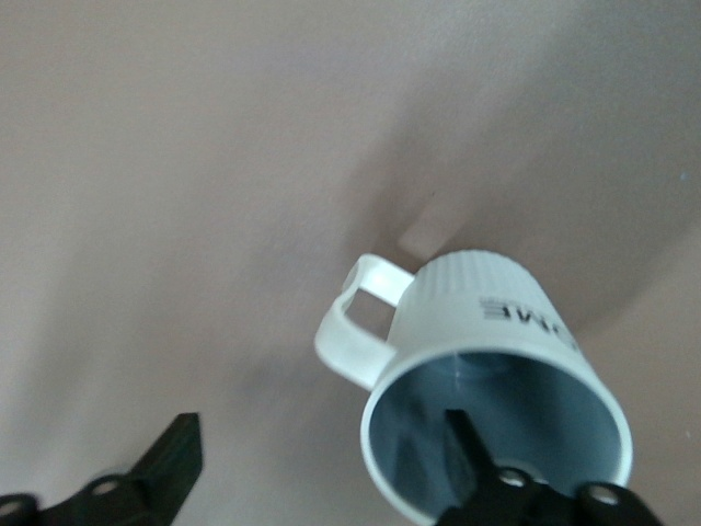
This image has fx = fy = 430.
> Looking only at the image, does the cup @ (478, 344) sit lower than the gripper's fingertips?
no
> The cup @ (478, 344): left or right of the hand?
right
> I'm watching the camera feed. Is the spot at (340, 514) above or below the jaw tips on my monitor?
below
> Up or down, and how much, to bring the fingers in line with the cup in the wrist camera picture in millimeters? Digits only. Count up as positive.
39
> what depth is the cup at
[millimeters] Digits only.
129
